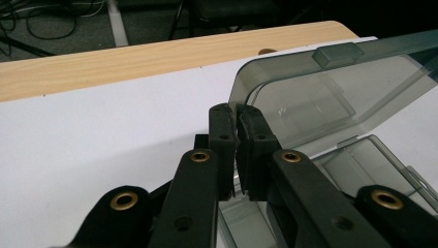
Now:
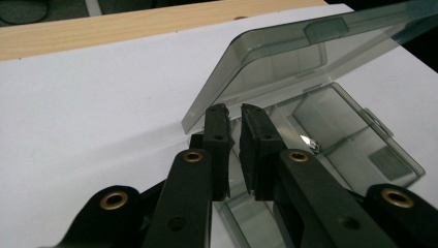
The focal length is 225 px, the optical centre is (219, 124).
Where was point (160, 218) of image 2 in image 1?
on the gripper
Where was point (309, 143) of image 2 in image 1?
hidden
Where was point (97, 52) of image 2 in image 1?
[120, 88]
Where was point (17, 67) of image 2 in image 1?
[40, 105]
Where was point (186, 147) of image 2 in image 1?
hidden
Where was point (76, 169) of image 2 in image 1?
hidden
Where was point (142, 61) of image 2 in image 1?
[164, 99]
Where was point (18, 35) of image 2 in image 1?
[45, 67]
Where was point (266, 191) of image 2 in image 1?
on the gripper
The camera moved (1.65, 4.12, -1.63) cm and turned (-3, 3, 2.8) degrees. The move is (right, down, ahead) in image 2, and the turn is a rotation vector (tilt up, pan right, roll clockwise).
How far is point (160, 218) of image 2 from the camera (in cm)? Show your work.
Same point in image 1: it moves with the camera, so can't triangulate
Estimated depth ≈ 4.8 cm
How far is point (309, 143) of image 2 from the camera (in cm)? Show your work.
Same point in image 1: hidden, so can't triangulate
Estimated depth ≈ 25.8 cm
